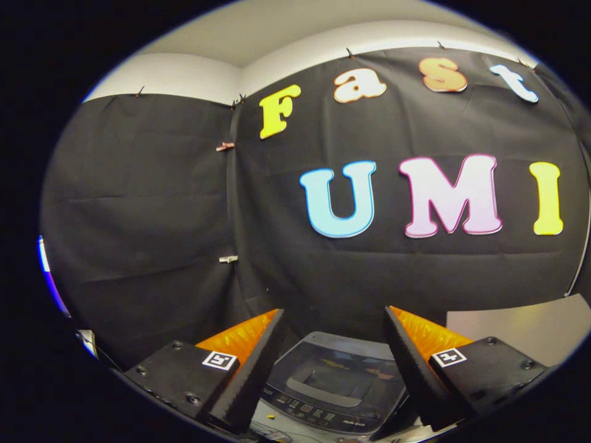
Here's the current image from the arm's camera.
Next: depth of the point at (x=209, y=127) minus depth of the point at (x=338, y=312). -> 0.283m farther.
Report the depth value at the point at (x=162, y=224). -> Maybe 0.828m.
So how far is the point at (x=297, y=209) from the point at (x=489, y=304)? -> Close to 0.919m.
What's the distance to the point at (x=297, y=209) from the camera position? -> Depth: 0.898m.
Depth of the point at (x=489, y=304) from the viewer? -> About 0.396m.
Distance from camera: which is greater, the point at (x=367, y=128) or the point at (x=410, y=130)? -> The point at (x=367, y=128) is the more distant one.
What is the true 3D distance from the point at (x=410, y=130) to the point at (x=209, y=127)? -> The distance is about 1.132m.
